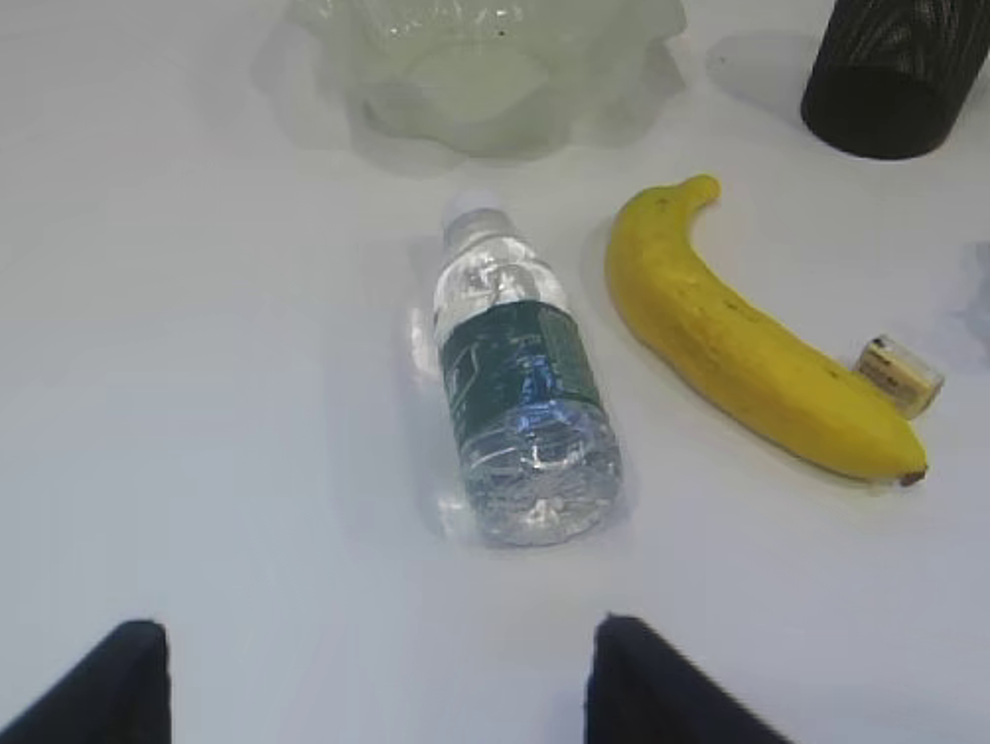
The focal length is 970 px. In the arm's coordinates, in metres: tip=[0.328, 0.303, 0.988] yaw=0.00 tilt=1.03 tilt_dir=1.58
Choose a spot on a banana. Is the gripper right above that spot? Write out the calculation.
Banana: pixel (756, 342)
Spot straight below the gripper: below the image
Gap right in the image ≈ 0.156 m
Gap up in the image ≈ 0.228 m
Image right, in the arm's axes = (cos(yaw), sin(yaw)) = (cos(0.00), sin(0.00)) = (1.000, 0.000)
Image up, in the arm's axes = (-sin(yaw), cos(yaw)) = (0.000, 1.000)
Move = gap right × image right + gap up × image up = 0.156 × (1.000, 0.000) + 0.228 × (0.000, 1.000) = (0.156, 0.228) m
Goal = tip + move = (0.328, 0.303) + (0.156, 0.228) = (0.484, 0.531) m
Distance to move = √(0.156² + 0.228²) = 0.276 m
Lined up (within 0.02 m)? 0.276 ≥ 0.02, so no
